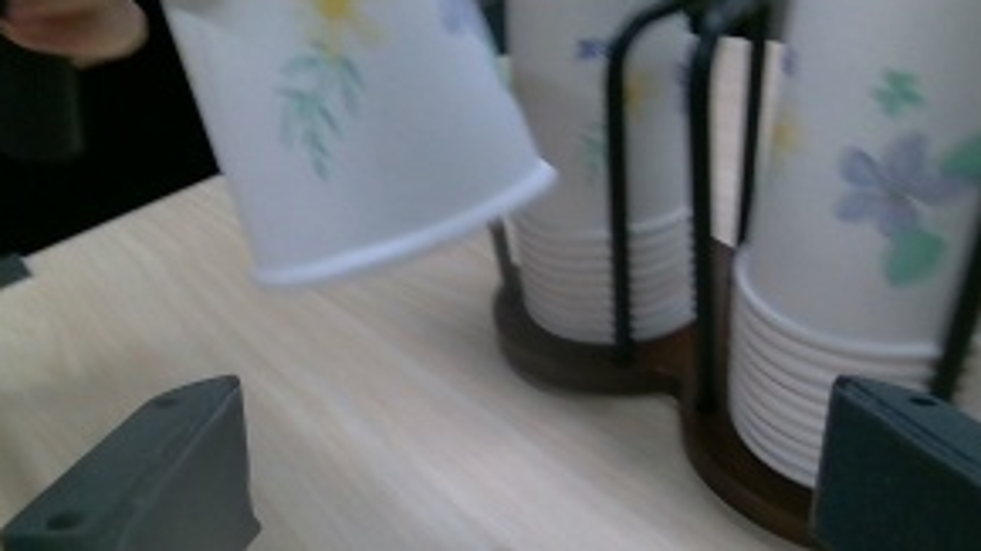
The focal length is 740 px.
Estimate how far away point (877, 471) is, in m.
0.085
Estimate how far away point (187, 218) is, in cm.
46.8
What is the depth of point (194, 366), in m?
0.333
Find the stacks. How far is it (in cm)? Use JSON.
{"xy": [884, 218], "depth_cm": 15.5}
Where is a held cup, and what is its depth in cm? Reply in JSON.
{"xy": [343, 99], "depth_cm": 13.1}
